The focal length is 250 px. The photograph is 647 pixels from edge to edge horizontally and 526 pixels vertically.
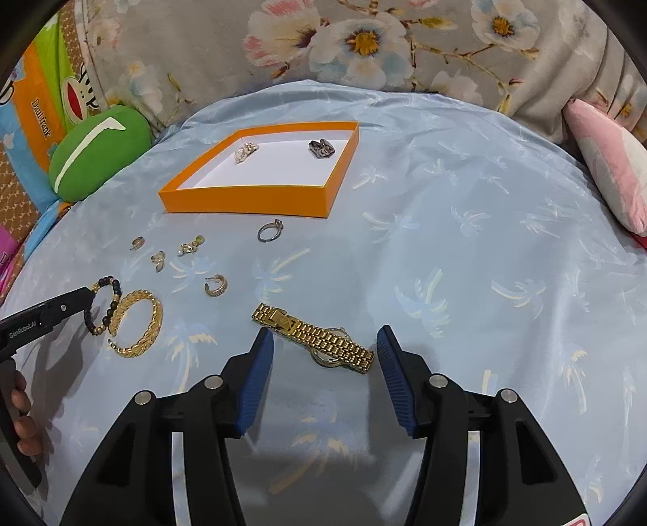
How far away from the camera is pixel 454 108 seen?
37.5 centimetres

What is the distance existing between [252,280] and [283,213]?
0.078 m

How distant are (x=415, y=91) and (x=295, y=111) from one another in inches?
11.14

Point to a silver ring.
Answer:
(269, 232)

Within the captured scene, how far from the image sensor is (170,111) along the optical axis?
0.495m

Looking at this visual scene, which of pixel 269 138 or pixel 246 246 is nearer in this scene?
pixel 246 246

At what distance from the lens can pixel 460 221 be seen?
0.665ft

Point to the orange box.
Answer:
[247,200]

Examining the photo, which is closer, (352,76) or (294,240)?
(294,240)

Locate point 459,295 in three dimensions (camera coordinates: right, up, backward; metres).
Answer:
(0.090, -0.016, -0.149)

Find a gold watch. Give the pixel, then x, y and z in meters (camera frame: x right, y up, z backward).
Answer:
(344, 348), at (0.010, -0.041, -0.129)

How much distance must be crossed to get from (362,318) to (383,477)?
9.2 centimetres

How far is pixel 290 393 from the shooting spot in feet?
0.391

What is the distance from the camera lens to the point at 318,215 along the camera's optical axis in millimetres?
216

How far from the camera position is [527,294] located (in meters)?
0.140

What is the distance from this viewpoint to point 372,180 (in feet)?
0.842

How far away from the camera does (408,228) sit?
196mm

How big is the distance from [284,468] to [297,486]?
1.1 cm

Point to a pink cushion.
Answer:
(607, 162)

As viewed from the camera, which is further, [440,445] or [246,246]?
[246,246]

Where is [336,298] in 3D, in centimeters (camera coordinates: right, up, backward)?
(0.7, -1.7, -15.8)
